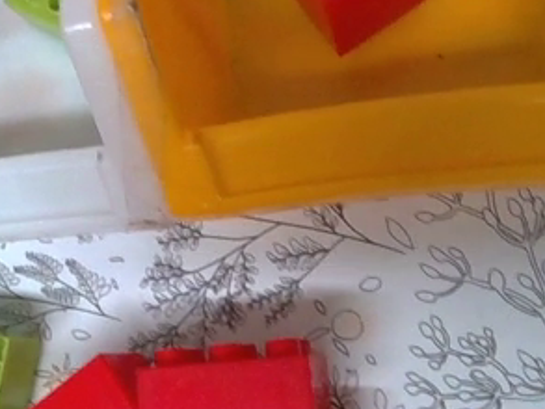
Give me the depth of the spot at pixel (170, 4).
Answer: Approx. 19.0 centimetres.
camera distance: the spot at pixel (216, 108) less than the orange bin at (393, 145)? (yes/no)
Answer: No.
What is the distance between the camera and the spot at pixel (328, 309)?
Answer: Approx. 22.0 centimetres.
